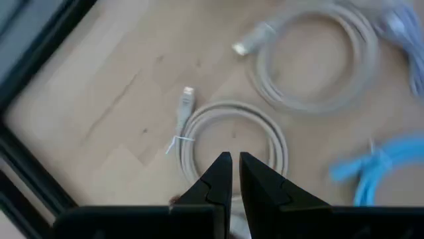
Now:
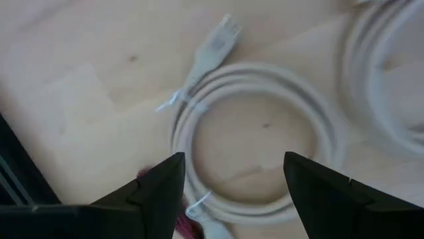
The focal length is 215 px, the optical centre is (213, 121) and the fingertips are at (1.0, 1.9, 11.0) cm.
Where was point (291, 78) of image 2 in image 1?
[234, 103]
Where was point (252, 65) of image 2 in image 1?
[210, 104]
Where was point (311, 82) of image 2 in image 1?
[246, 101]
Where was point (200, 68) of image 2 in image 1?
[182, 118]
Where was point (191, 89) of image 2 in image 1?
[181, 133]
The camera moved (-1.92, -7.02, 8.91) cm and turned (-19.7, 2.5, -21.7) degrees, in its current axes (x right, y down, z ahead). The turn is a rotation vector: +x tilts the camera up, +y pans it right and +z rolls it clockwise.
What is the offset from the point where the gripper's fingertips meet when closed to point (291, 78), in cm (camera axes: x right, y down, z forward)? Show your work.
In image 1: (234, 103)
Lens distortion: small
Corrected for the turn = (234, 103) rotated by (19.7, -2.5, 21.7) degrees = (246, 34)
Shift in x = 246 - 291 = -45 px
Pixels from centre = 246 - 213 = 33 px
Depth = (focal length · move right - pixels from centre · move ahead) / shift = (215 · (-1.92) - 33 · 8.91) / (-45) = (-412.8 - 294.03) / (-45) = -706.83 / (-45) = 15.7 cm
Right of the camera = (x - centre x) · depth / focal length = (291 - 213) · 15.7 / 215 = 5.7 cm
Down from the camera = (y - centre y) · depth / focal length = (78 - 121) · 15.7 / 215 = -3.1 cm
Offset = (right, down, depth) - fingertips = (5.7, -3.1, 15.7) - (1.0, 1.9, 11.0) = (4.7, -5.0, 4.7) cm
Between the fingers? no
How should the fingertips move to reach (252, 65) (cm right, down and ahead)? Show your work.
In image 1: (210, 104)
Lens distortion: small
Corrected for the turn = (210, 104) rotated by (19.7, -2.5, 21.7) degrees = (222, 24)
Shift in y = 24 - 65 = -41 px
Pixels from centre = 24 - 121 = -97 px
Depth = (focal length · move down - pixels from centre · move ahead) / shift = (215 · (-7.02) - (-97) · 8.91) / (-41) = (-1509.3 - (-864.27)) / (-41) = -645.03 / (-41) = 15.7 cm
Right of the camera = (x - centre x) · depth / focal length = (252 - 213) · 15.7 / 215 = 2.8 cm
Down from the camera = (y - centre y) · depth / focal length = (65 - 121) · 15.7 / 215 = -4.1 cm
Offset = (right, down, depth) - fingertips = (2.8, -4.1, 15.7) - (1.0, 1.9, 11.0) = (1.8, -6.0, 4.7) cm
Between the fingers? no
